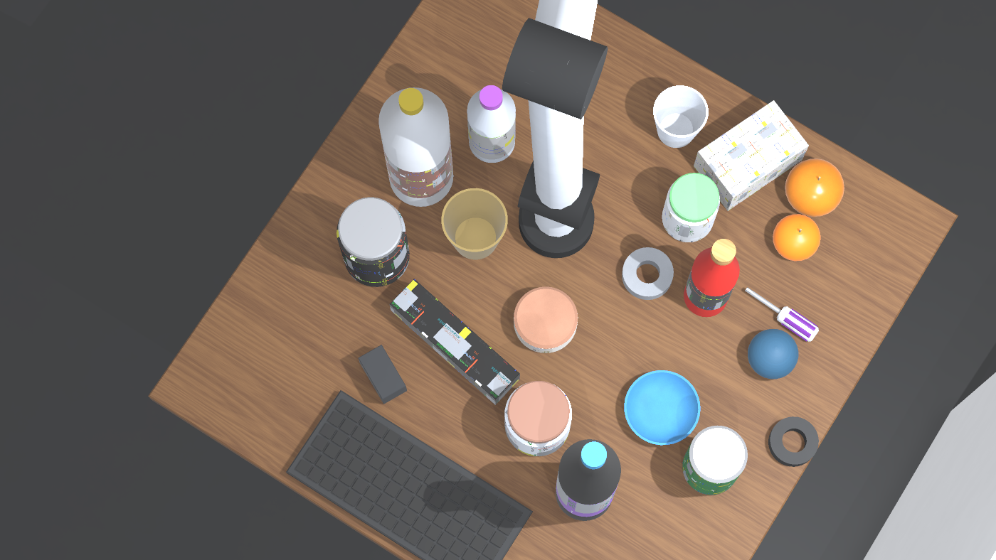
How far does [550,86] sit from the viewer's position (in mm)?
1977

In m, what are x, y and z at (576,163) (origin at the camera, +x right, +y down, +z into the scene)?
(0.092, -0.136, 2.342)

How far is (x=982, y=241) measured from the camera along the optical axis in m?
3.649

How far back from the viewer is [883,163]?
3687 millimetres

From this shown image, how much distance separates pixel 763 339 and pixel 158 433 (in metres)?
1.356

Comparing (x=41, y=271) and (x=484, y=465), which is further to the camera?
(x=41, y=271)

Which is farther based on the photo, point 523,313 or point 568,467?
point 523,313

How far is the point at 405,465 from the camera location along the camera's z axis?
2625 mm

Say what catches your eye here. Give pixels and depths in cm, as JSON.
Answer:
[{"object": "box", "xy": [454, 341], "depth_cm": 264.5}]

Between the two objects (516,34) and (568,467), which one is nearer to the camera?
(568,467)

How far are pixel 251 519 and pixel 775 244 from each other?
1.261 m

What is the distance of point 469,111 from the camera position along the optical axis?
262.6 centimetres

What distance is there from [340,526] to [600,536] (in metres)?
1.000

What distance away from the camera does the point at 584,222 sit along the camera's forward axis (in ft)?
8.820

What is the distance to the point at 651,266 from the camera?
8.887 ft

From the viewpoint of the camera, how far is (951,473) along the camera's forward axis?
9.866 feet

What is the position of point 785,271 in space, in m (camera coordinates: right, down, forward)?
(0.389, -0.012, 2.706)

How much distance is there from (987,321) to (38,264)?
1.721 meters
